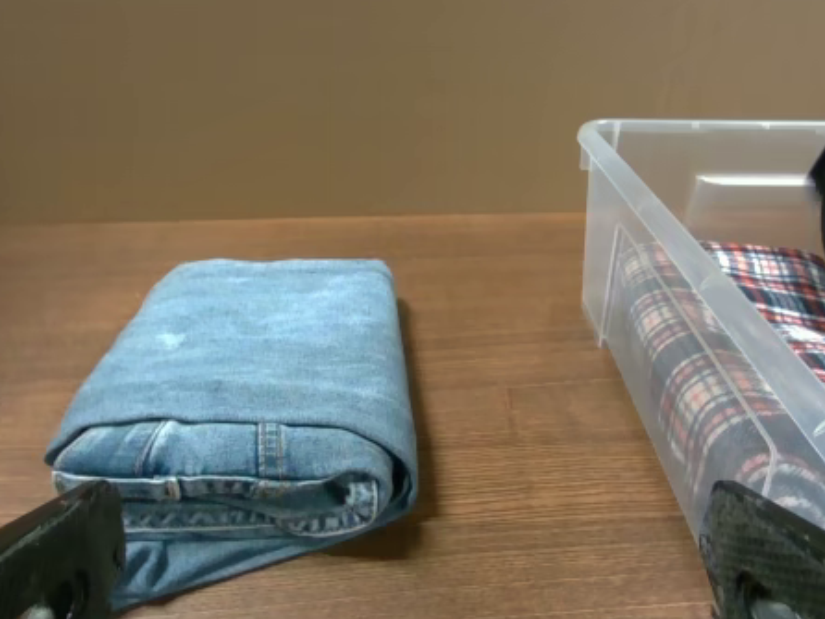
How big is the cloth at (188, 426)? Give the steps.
Real span ≈ 17.9 cm
Opposite edges: (53, 469), (402, 358)
Span in pixels = √((402 - 53)² + (469 - 358)²) = 366 px
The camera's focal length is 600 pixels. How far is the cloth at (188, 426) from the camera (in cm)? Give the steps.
Distance = focal length × real span / span in pixels = 600 × 17.9 / 366 = 29.3 cm
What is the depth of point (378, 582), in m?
0.267
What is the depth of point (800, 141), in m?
0.429
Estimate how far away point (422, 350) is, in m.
0.419
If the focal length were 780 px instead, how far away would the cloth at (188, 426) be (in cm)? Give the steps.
Distance = focal length × real span / span in pixels = 780 × 17.9 / 366 = 38.1 cm
